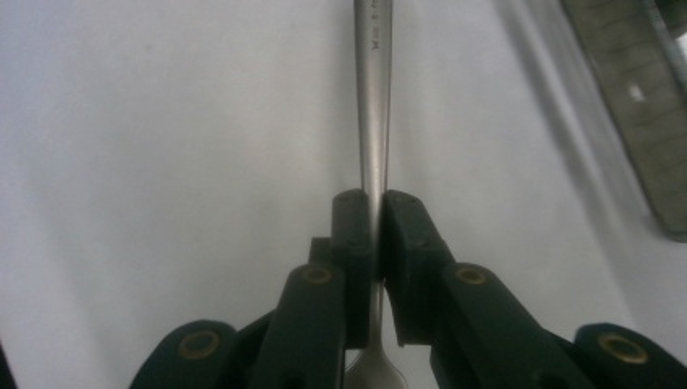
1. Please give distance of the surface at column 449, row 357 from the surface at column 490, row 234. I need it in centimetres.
around 8.2 centimetres
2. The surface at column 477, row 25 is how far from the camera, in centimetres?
around 14.2 centimetres
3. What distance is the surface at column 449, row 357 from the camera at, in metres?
around 0.067 metres
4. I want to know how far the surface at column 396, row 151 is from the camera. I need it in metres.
around 0.138 metres
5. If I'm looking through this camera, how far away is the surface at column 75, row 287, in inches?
around 5.1 inches
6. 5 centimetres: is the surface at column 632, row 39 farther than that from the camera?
yes
